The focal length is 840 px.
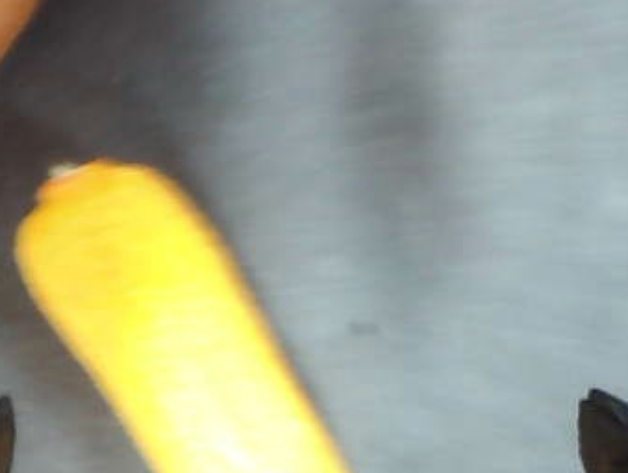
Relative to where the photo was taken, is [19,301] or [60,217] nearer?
[60,217]

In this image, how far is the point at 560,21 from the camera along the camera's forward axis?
0.280 metres

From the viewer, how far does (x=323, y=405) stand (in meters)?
0.240

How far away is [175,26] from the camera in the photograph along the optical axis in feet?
0.791

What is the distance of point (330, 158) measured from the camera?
0.250 m

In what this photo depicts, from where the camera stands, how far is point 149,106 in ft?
0.773

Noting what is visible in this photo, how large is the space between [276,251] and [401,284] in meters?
0.039

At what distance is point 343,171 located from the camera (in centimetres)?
25.1

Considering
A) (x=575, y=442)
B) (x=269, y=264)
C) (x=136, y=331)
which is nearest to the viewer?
(x=136, y=331)

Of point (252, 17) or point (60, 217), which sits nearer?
point (60, 217)

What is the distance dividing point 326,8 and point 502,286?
0.330 feet

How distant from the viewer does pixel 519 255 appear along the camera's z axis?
0.265 meters

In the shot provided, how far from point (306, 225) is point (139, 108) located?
58 millimetres

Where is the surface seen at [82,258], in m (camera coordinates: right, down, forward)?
(-0.052, 0.005, 0.189)

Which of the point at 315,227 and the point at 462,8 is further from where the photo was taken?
the point at 462,8

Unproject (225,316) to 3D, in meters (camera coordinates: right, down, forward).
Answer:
(-0.021, 0.019, 0.199)

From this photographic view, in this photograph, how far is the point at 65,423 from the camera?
219mm

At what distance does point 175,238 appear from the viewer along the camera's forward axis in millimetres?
196

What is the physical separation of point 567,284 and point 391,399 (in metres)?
0.070

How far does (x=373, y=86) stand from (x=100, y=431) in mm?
128

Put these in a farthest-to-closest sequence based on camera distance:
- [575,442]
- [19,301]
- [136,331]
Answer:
[575,442] > [19,301] > [136,331]

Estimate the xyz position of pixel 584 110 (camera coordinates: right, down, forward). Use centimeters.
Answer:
(8.8, -4.1, 27.8)
